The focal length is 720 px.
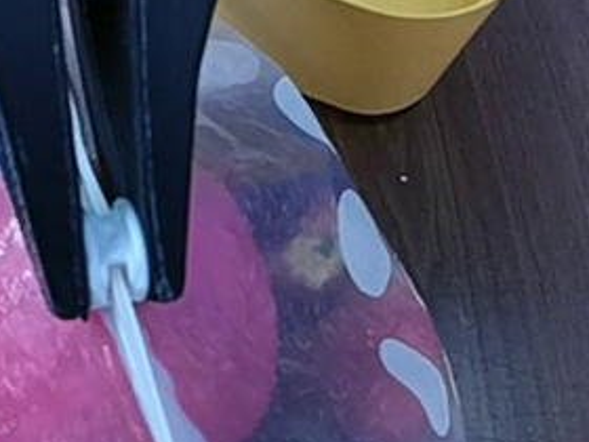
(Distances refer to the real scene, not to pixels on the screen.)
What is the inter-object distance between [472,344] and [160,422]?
265 mm

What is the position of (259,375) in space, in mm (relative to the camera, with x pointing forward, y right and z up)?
(138, -7, -30)

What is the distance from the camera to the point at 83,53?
108mm

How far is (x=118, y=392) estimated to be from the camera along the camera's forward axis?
4.59 inches

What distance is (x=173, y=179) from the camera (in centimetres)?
9.9

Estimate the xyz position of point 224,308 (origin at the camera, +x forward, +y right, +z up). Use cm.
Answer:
(13.7, -1.4, -1.7)

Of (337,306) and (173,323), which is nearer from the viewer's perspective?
(173,323)

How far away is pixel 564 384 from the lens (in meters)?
0.33

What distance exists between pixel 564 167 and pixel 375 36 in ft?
0.49

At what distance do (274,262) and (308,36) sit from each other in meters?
0.16

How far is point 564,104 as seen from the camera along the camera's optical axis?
37.1 centimetres

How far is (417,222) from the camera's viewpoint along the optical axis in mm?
347

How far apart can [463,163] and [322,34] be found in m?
0.12

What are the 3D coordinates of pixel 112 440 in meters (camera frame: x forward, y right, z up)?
(0.118, -0.032, -0.038)

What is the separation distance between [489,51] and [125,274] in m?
0.32

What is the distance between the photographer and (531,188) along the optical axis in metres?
0.35

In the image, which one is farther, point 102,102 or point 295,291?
point 295,291

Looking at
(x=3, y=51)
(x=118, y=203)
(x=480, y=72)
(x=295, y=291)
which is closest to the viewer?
(x=3, y=51)

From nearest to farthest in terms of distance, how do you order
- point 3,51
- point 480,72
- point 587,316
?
point 3,51 → point 587,316 → point 480,72

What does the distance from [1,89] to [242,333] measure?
0.237 ft

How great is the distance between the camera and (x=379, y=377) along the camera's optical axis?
0.521 feet

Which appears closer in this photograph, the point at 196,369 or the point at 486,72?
the point at 196,369

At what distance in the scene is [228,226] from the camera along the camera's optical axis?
14.7 cm
